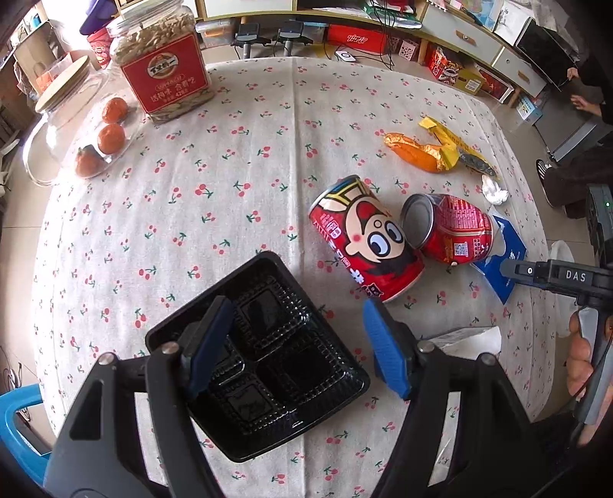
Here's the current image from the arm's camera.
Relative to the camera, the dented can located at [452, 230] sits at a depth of sixteen centimetres.
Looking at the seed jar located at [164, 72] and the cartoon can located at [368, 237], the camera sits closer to the cartoon can.
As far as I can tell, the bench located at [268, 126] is twenty-two centimetres from the camera.
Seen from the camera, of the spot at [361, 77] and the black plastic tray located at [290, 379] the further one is the spot at [361, 77].
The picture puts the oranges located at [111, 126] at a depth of nineteen centimetres.
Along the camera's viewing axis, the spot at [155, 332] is thirteen centimetres out.
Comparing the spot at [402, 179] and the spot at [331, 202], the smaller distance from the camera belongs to the spot at [331, 202].
